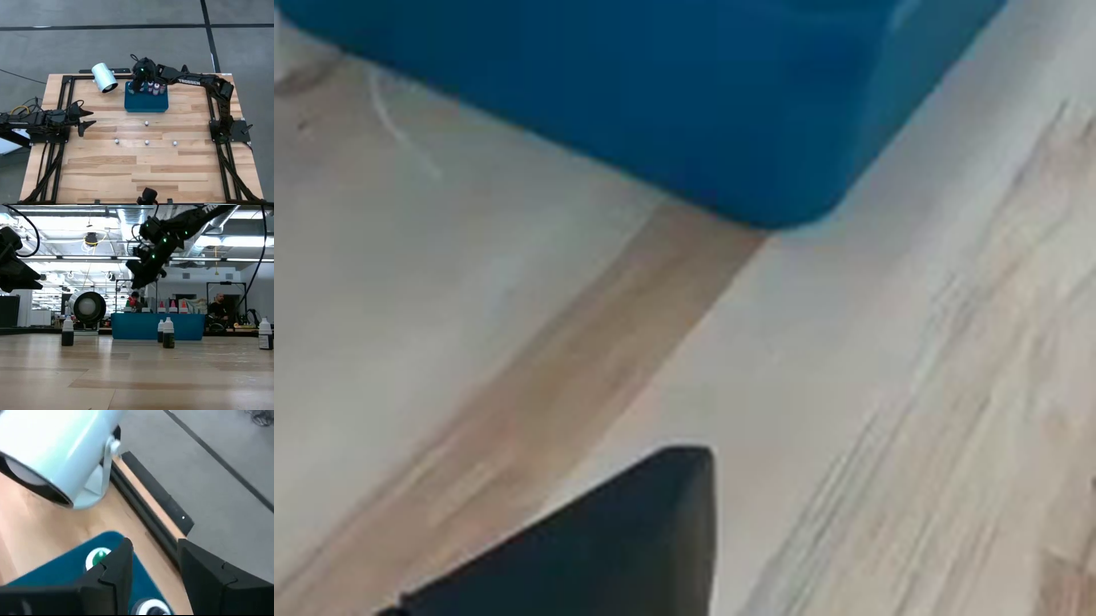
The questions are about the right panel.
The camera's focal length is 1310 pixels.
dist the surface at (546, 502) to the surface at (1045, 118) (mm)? About 194 mm
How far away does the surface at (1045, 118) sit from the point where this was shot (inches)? About 14.7 in
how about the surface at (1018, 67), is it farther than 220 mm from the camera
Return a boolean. True
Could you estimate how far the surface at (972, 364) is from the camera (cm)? About 29.9 cm
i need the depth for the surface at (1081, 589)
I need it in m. About 0.257 m
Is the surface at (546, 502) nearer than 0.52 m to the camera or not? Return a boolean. True
